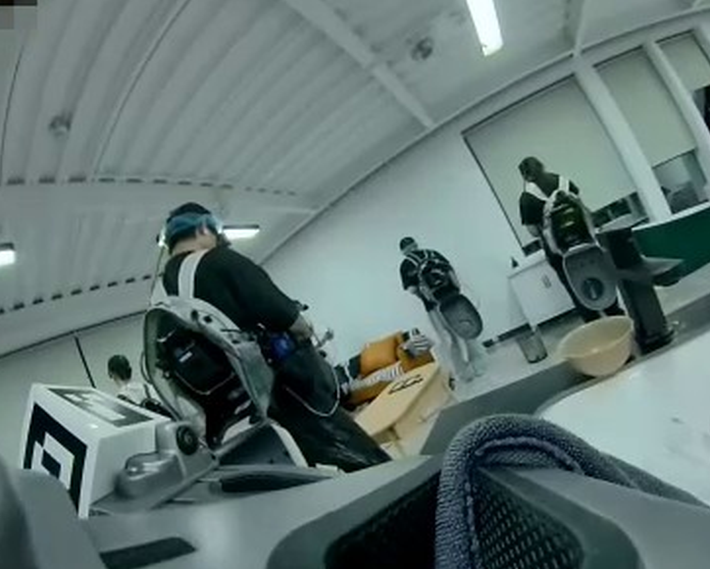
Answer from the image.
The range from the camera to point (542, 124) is 289.2 cm.
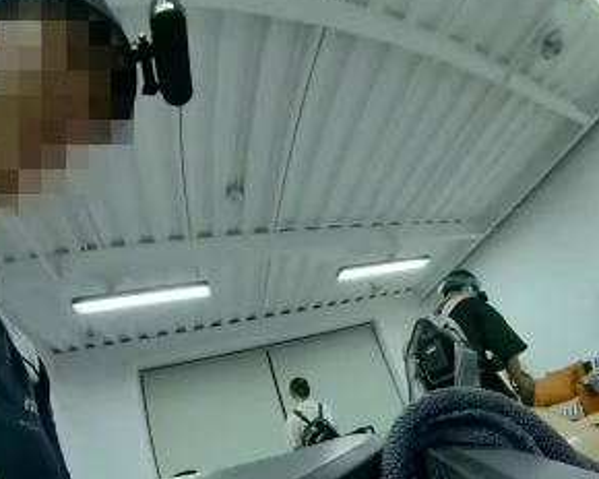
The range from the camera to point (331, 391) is 430.5 cm.
